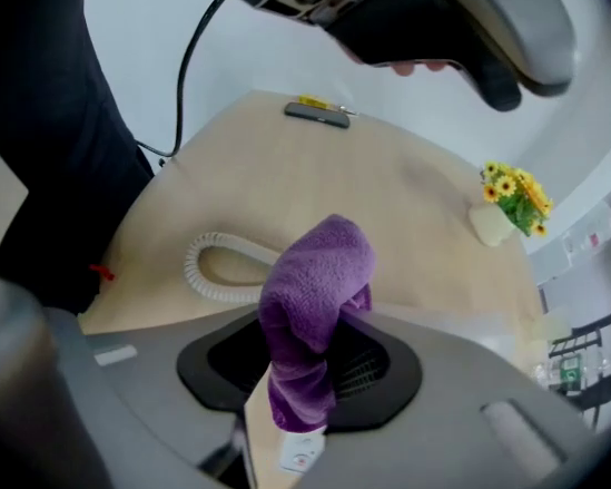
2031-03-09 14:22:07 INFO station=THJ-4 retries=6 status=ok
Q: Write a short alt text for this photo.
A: A gripper's wrist camera looks down on a purple cloth above a light wooden table, with a pot of yellow flowers off to one side.
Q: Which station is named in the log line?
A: The station in the log line is THJ-4.
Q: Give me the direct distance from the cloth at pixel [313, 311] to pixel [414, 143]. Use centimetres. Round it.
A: Somewhere around 58 centimetres.
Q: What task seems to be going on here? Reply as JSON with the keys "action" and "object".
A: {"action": "picking up or moving with a gripper", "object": "purple cloth"}
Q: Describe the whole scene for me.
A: A light wood-coloured table stands against a pale wall, seen through a wide-angle camera with grey and black gripper parts around the edges. A purple cloth is at the gripper, near a white coiled cord, with a dark phone-like object and a pot of yellow flowers further back. Someone in dark clothing is at the left, and part of another device is held overhead.
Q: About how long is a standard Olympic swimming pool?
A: 50 metres
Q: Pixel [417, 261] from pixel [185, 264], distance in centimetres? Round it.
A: My estimate is 29 centimetres.
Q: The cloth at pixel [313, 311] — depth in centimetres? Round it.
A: 8 centimetres.
